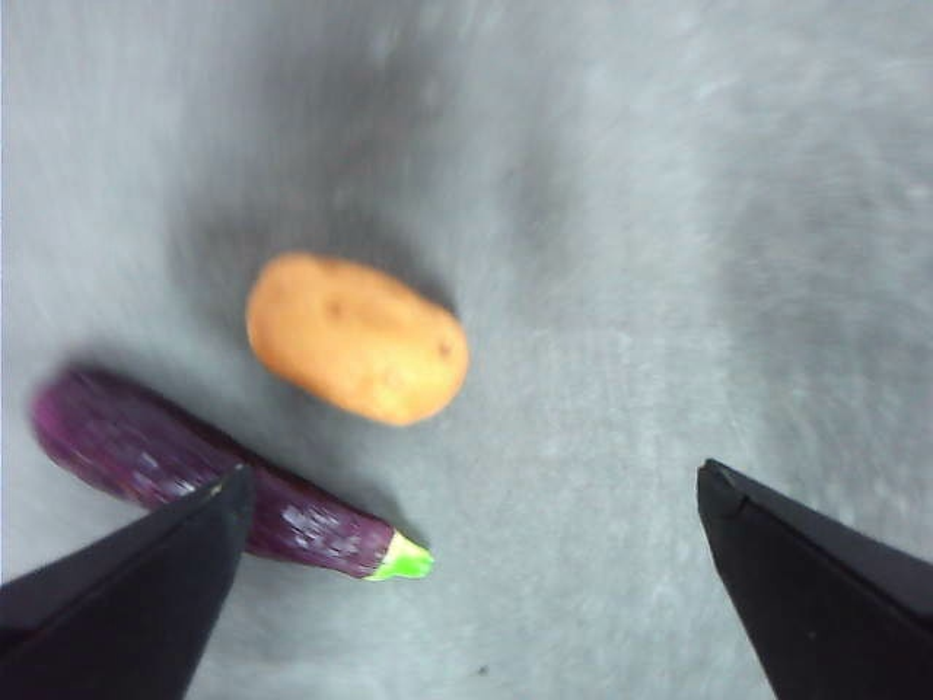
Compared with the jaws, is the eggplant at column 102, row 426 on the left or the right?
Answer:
left
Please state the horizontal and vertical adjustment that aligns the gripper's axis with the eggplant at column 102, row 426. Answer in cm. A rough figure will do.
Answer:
left 14 and down 4
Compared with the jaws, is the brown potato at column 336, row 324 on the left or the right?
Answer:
left
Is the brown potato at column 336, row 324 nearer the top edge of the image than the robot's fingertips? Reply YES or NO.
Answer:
YES
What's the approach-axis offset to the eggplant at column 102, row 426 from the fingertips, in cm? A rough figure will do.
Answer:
11
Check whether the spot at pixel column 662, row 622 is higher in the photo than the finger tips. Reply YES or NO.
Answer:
NO
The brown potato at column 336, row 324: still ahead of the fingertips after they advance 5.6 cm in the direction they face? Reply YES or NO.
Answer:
YES
